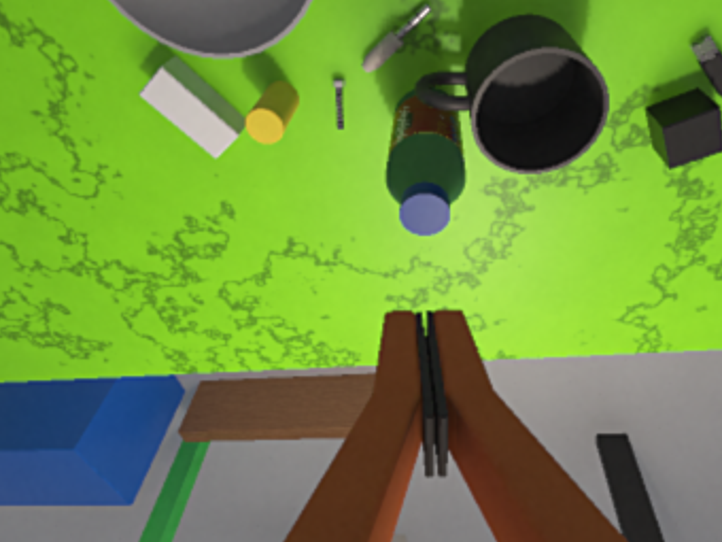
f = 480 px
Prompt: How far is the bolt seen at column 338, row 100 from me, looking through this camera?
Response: 36.6cm

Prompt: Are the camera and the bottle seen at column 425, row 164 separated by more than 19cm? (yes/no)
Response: yes

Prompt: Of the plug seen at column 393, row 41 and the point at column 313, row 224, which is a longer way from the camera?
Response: the point at column 313, row 224

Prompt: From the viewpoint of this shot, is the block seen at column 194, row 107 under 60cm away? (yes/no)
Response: yes

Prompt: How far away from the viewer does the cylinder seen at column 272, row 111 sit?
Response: 33.0cm

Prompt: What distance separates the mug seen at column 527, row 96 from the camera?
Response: 34.8cm

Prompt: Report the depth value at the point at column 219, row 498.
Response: 250.4cm

